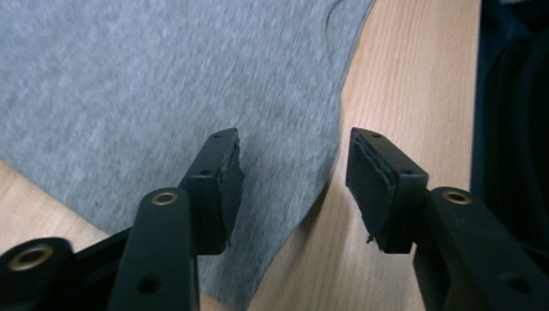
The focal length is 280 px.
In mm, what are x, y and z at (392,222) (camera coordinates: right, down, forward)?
(32, 18, 75)

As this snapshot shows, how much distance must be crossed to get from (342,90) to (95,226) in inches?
4.62

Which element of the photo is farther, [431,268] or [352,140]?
[352,140]

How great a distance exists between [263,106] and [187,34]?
0.05 metres

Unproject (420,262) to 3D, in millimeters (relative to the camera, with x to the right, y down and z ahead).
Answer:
(37, 27, 71)

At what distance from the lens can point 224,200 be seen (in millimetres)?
78

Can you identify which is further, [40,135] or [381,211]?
[40,135]

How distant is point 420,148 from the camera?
0.13 metres

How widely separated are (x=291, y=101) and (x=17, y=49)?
0.13m

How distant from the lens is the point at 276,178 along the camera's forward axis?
0.11 meters

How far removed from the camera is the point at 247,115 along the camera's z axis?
0.402 feet

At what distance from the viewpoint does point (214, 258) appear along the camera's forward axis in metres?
0.10

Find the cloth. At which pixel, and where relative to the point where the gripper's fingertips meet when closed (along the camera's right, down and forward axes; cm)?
[161,83], offset (-6.1, -3.4, 1.4)

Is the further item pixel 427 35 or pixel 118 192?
pixel 427 35

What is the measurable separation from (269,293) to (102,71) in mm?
118

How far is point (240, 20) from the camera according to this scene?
14.0 centimetres

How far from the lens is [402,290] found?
10.7 cm

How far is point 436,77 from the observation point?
0.14m
